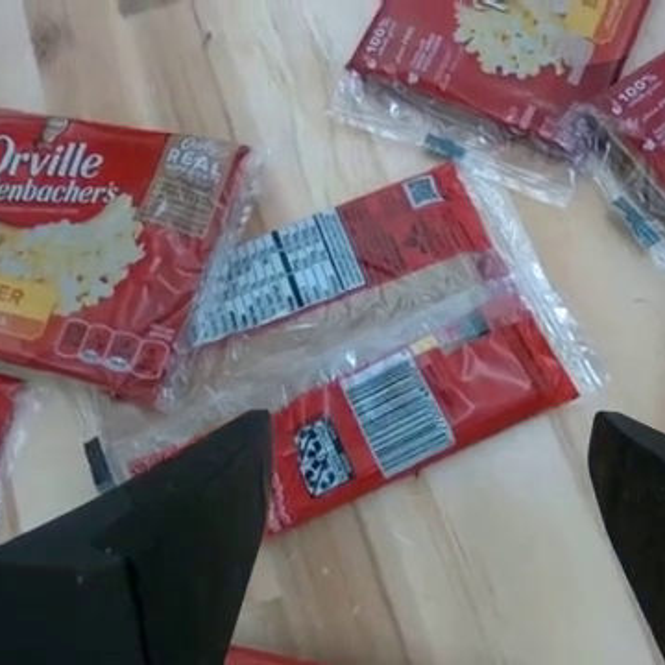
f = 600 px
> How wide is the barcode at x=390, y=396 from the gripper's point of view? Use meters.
Looks like 0.028 m.
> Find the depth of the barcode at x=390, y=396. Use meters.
Looks like 0.215 m.
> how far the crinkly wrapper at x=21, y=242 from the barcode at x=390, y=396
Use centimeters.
roughly 15.5 cm
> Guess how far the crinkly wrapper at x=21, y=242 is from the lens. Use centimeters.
The crinkly wrapper at x=21, y=242 sits about 22.9 cm away.
